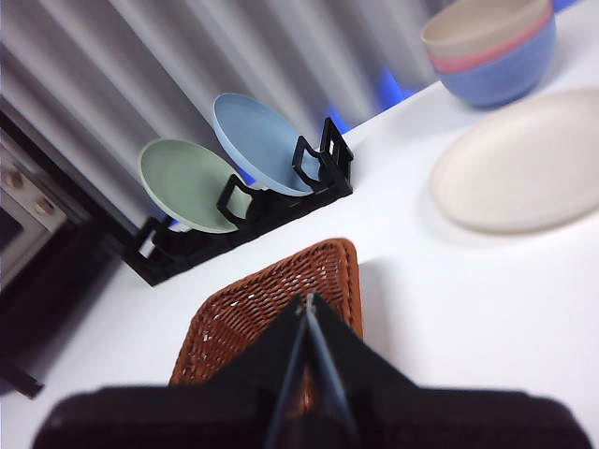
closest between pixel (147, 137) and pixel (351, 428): Pixel (351, 428).
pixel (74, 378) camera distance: 638 millimetres.
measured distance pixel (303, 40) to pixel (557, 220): 510 millimetres.
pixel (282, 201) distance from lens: 662 millimetres.
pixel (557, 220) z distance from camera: 349 millimetres.
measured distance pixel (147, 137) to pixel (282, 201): 354 millimetres.
